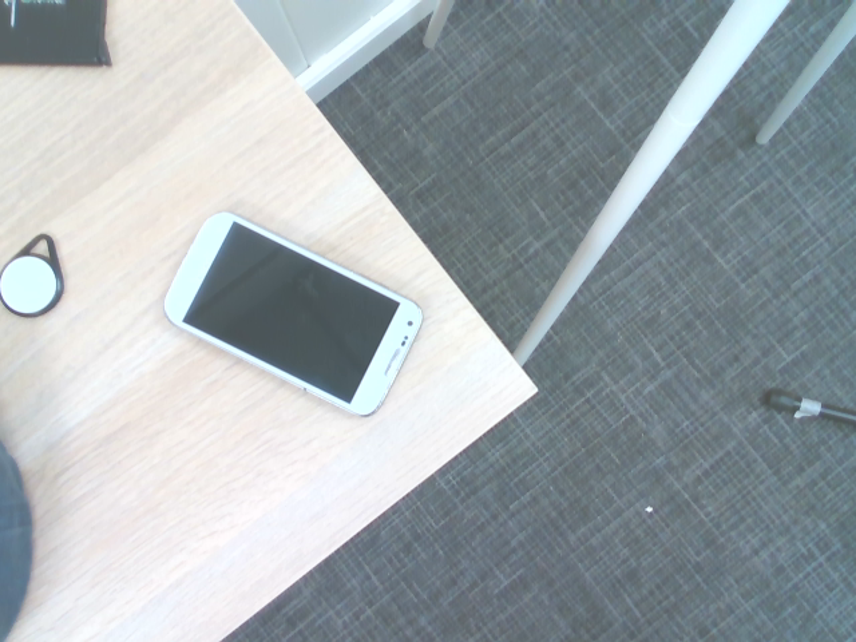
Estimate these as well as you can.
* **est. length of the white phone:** 4.7 in
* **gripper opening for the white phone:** 2.5 in
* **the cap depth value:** 15.4 in
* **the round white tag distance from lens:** 16.3 in
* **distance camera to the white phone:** 16.0 in
